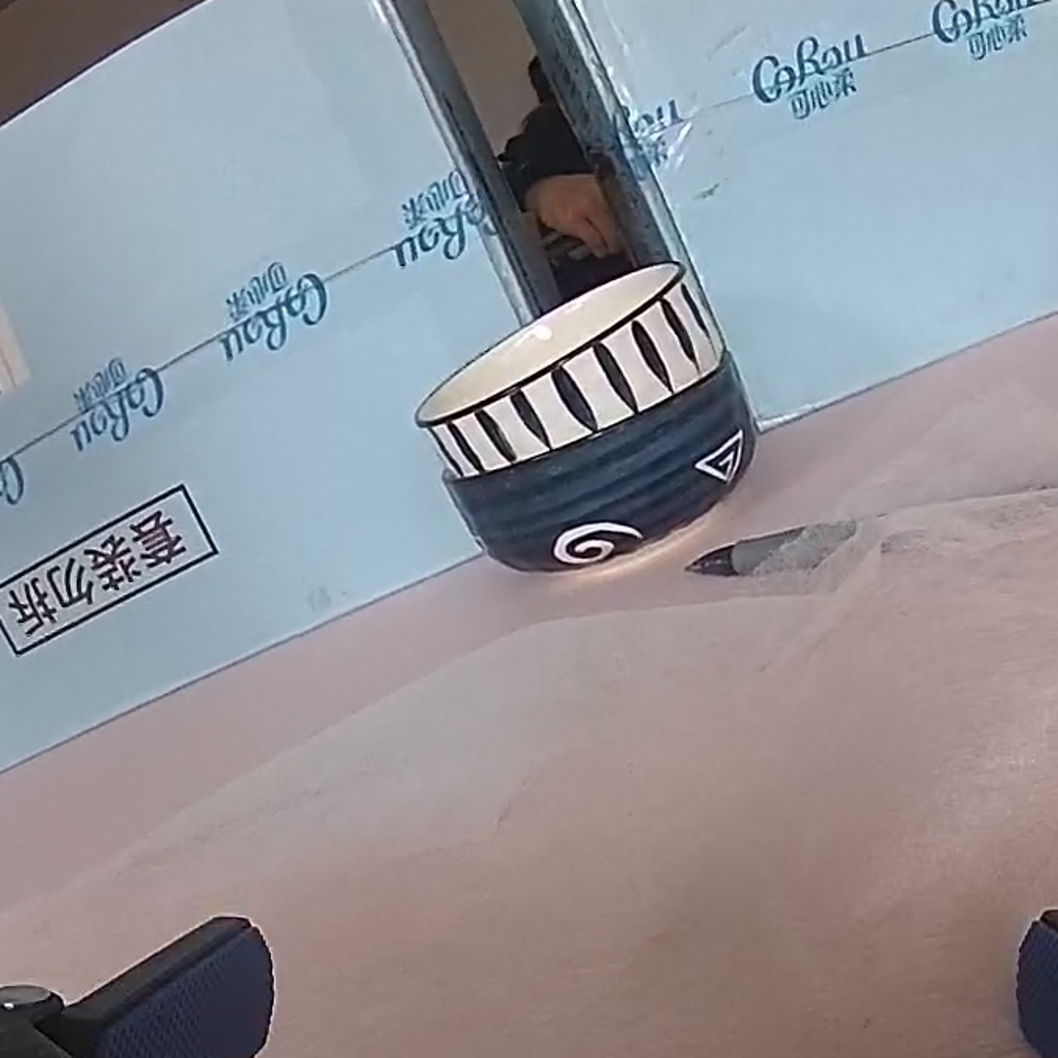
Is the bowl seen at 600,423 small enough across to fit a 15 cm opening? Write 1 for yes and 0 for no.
1
